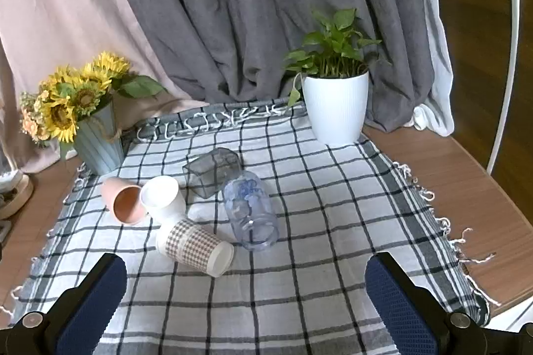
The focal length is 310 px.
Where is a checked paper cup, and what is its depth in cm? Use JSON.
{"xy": [181, 241], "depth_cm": 39.1}
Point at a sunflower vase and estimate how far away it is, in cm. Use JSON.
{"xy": [96, 143], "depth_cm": 63.0}
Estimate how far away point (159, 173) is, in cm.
64.2
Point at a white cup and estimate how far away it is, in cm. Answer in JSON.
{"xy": [162, 199], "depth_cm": 46.9}
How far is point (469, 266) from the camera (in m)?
0.32
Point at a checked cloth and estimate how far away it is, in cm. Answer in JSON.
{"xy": [289, 324], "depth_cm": 32.4}
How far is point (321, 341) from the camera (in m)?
0.30
